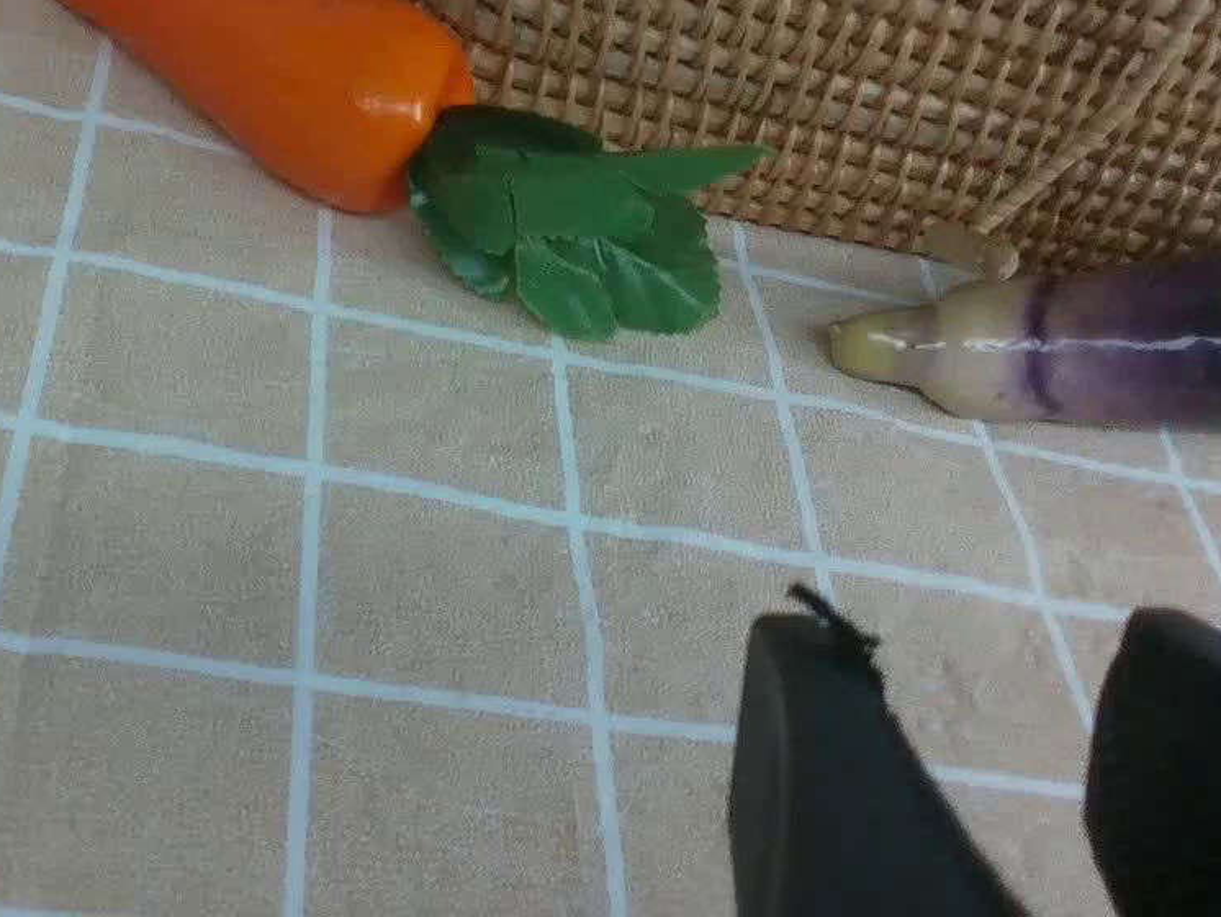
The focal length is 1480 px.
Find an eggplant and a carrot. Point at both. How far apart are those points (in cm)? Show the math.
Eggplant: at (1182, 334), depth: about 31.3 cm
Carrot: at (200, 9), depth: about 30.6 cm
Difference across the image: about 21.7 cm
Depth difference = 31.3 - 30.6 = 0.7 cm
Total distance = sqrt(difference across the image^2 + depth difference^2) = sqrt(21.7^2 + 0.7^2) = 21.7 cm
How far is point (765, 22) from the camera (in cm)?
30.0
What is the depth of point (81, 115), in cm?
30.7
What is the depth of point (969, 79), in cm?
30.6
